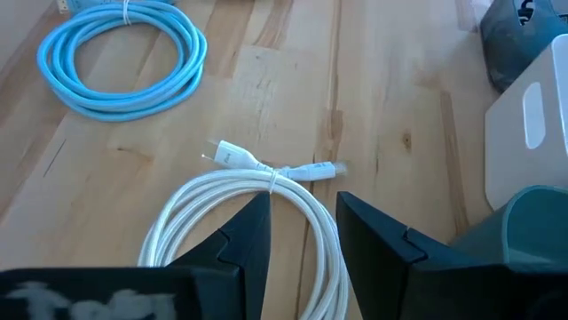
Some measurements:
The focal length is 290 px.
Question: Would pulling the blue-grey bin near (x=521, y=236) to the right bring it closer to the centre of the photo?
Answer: no

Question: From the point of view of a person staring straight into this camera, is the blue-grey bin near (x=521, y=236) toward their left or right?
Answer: left

